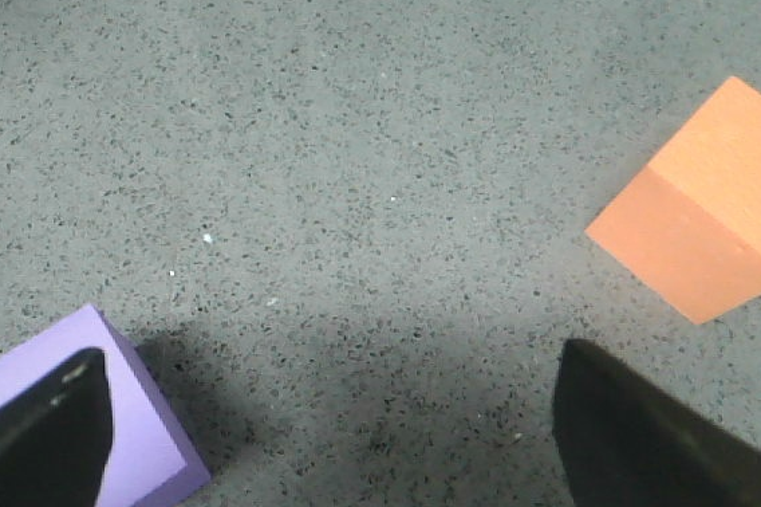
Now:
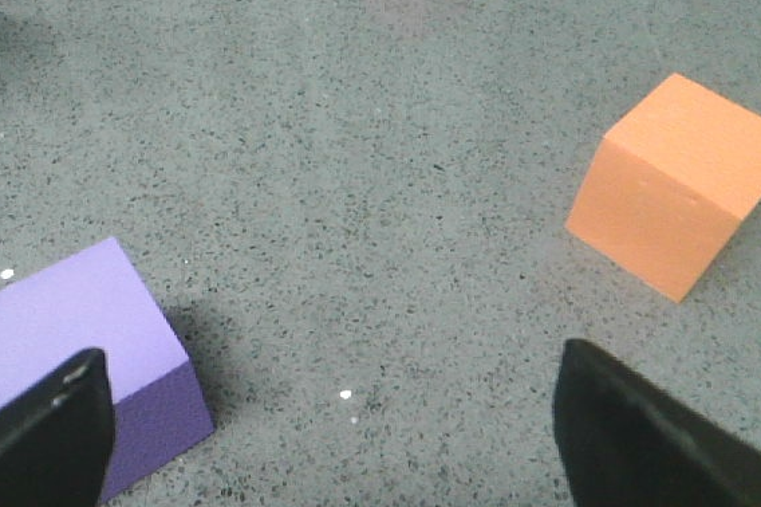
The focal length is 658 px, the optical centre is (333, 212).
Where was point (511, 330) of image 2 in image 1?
[522, 357]
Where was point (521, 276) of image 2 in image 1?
[536, 292]
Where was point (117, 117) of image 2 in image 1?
[81, 82]
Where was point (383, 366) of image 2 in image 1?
[388, 401]
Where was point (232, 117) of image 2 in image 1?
[216, 83]
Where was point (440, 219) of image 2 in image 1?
[450, 220]
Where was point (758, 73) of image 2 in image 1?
out of view
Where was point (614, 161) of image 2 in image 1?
[656, 191]
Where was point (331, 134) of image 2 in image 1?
[330, 108]
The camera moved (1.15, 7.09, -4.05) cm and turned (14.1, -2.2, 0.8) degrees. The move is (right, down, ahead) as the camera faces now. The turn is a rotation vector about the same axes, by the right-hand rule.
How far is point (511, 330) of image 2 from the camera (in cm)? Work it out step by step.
Match in image 1: (522, 357)
Lens distortion: small
With the camera's turn undone = (522, 357) rotated by (-14.1, 2.2, -0.8) degrees = (572, 540)
Disparity in y = 540 - 330 = 210 px
Pixels from centre = 540 - 212 = 328 px
Depth = (focal length × move down - pixels from centre × move ahead) / disparity = (658 × 7.09 - 328 × (-4.05)) / 210 = (4665.22 - (-1328.4)) / 210 = 5993.62 / 210 = 28.5 cm
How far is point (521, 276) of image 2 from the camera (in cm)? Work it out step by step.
Match in image 1: (536, 292)
Lens distortion: small
With the camera's turn undone = (536, 292) rotated by (-14.1, 2.2, -0.8) degrees = (580, 464)
Disparity in y = 464 - 276 = 188 px
Pixels from centre = 464 - 212 = 252 px
Depth = (focal length × move down - pixels from centre × move ahead) / disparity = (658 × 7.09 - 252 × (-4.05)) / 188 = (4665.22 - (-1020.6)) / 188 = 5685.82 / 188 = 30.2 cm
